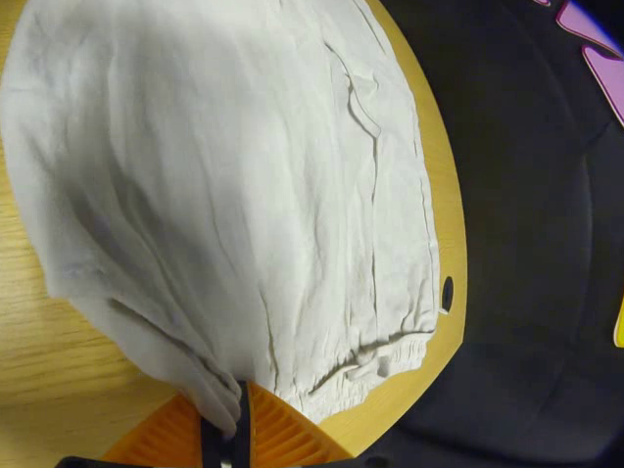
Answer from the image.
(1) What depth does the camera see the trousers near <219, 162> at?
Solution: 12.7 centimeters
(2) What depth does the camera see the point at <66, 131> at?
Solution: 7.7 centimeters
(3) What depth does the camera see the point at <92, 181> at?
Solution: 8.6 centimeters
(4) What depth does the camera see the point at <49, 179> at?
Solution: 7.3 centimeters
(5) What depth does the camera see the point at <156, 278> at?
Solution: 10.1 centimeters
